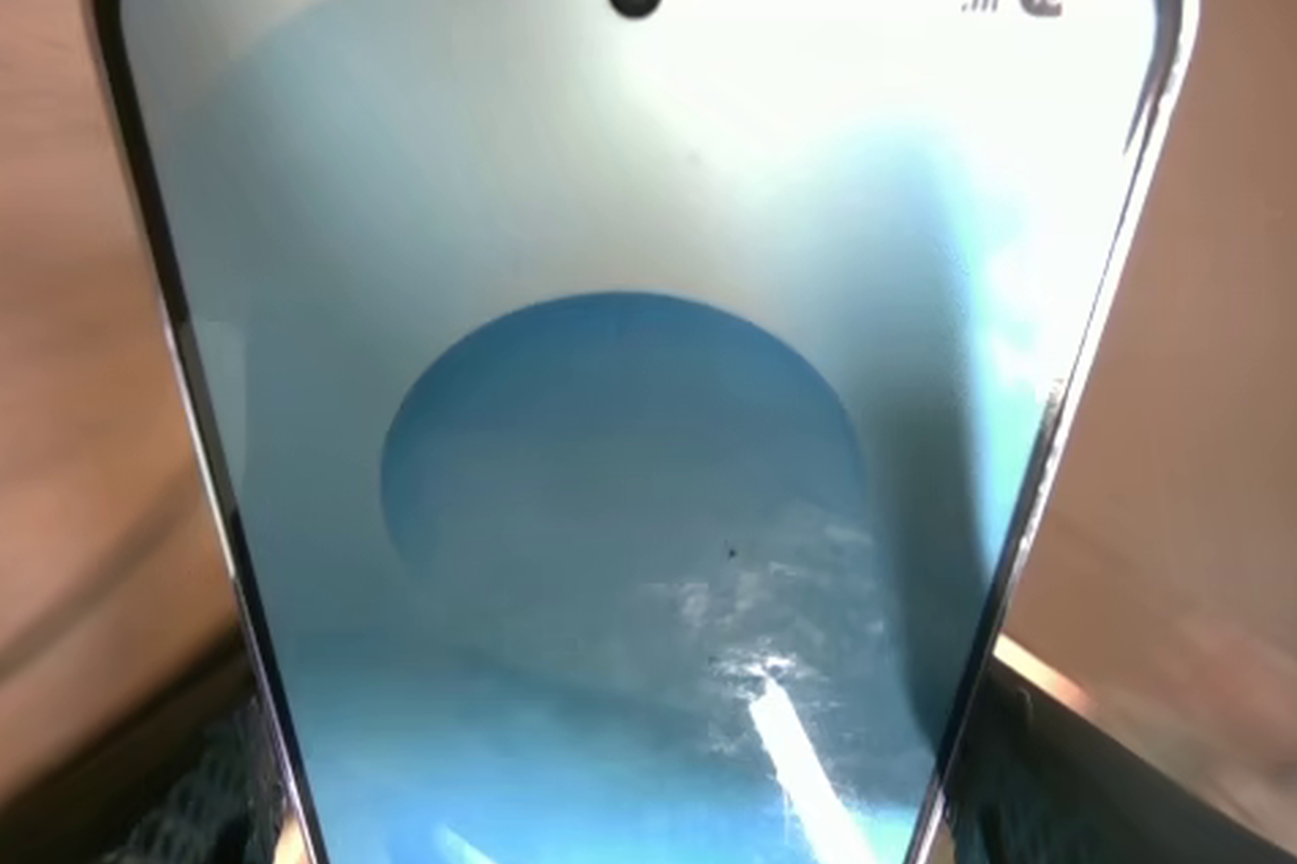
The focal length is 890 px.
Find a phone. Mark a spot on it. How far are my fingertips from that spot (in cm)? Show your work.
Where the fingertips would meet: at (613, 691), depth ≈ 9.5 cm
Phone: at (641, 181), depth ≈ 6.2 cm
Forward = object depth − fingertip depth = 6.2 − 9.5 = -3.3 cm
Right of the fingertips ≈ 0.2 cm
Down from the fingertips ≈ -4.8 cm
Distance = √(forward² + right² + down²) = √((-3.3)² + 0.2² + (-4.8)²) = 5.8 cm
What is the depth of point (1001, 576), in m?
0.077
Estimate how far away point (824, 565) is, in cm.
7.6
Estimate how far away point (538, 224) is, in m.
0.064
